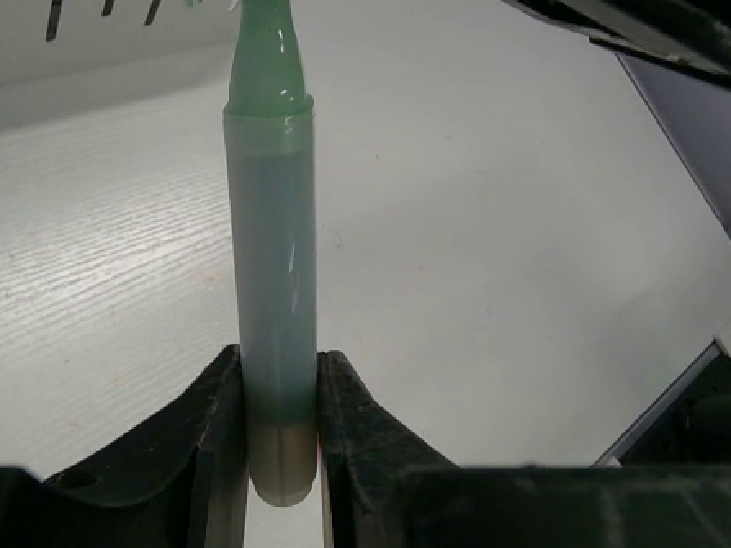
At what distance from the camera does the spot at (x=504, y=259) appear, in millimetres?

526 mm

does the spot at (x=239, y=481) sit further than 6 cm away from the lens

yes

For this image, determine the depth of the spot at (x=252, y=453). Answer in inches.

3.8 in

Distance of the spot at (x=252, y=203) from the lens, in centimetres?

9.9 cm

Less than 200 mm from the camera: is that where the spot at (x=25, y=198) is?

no

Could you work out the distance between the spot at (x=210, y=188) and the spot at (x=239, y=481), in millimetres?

347 mm

